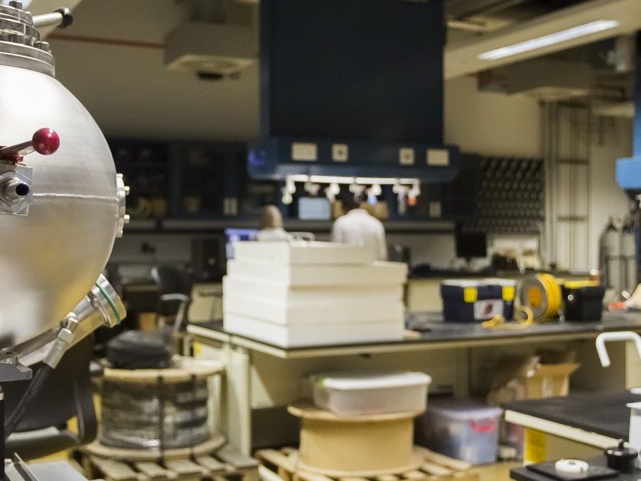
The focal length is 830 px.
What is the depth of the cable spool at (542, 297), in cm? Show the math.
Edges: (540, 272), (540, 322)
Physical size ≈ 32.2 cm
Size in pixels = 322 - 272 = 50 px
Distance = focal length · physical size / size in pixels = 830 · 32.2 / 50 = 534.5 cm
